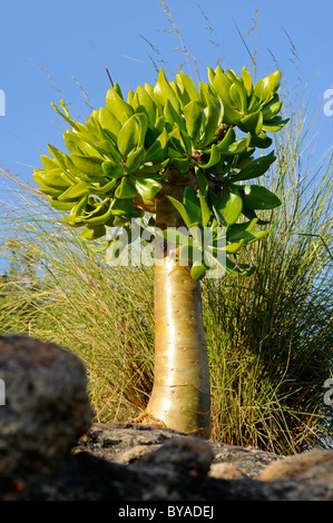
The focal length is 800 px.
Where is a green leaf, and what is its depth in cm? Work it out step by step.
Location: (209, 116)
Endpoints: (208, 86), (208, 145)
Size in pixels = 145 - 86 = 59 px
Physical size ~ 11.4 cm
Distance = focal length * physical size / size in pixels = 800 * 11.4 / 59 = 154.6 cm
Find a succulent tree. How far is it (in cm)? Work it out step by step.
Location: (177, 197)
Endpoints: (160, 70), (177, 427)
Size in pixels = sqrt((177 - 160)**2 + (427 - 70)**2) = 357 px
Physical size ~ 69.7 cm
Distance = focal length * physical size / size in pixels = 800 * 69.7 / 357 = 156.2 cm
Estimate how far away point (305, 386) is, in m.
1.986
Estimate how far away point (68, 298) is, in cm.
206.5
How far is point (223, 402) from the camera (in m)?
1.837
